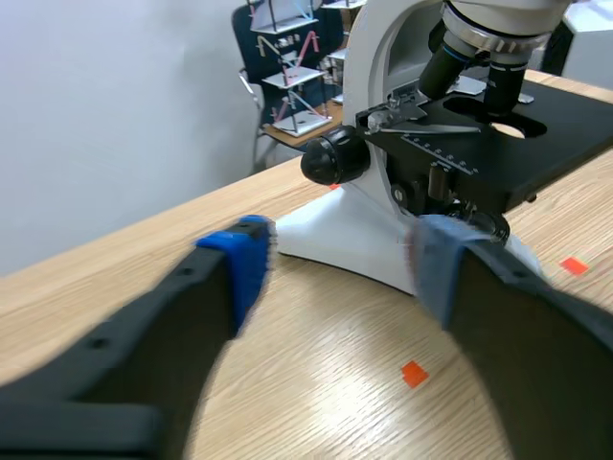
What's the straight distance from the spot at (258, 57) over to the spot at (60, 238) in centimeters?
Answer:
89 cm
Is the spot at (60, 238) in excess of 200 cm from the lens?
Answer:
no
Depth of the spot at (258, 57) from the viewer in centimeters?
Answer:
127 cm
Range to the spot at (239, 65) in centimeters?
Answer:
147 cm
